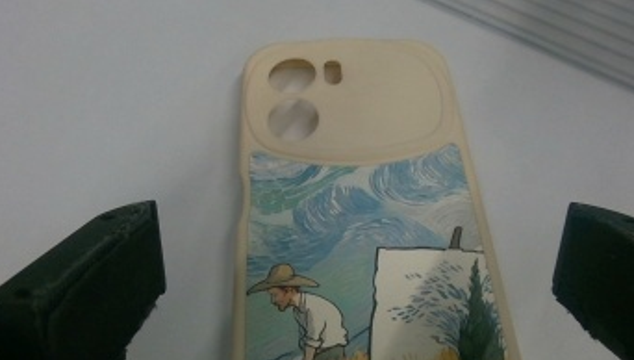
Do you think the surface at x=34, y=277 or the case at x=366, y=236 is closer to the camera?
The surface at x=34, y=277, by the look of it.
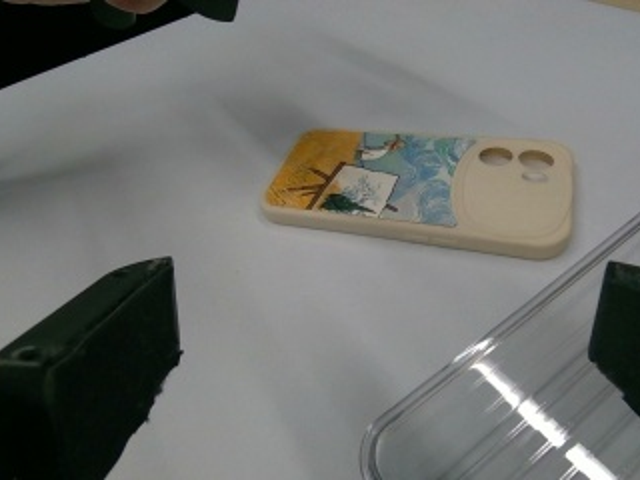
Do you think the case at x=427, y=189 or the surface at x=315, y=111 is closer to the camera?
The case at x=427, y=189, by the look of it.
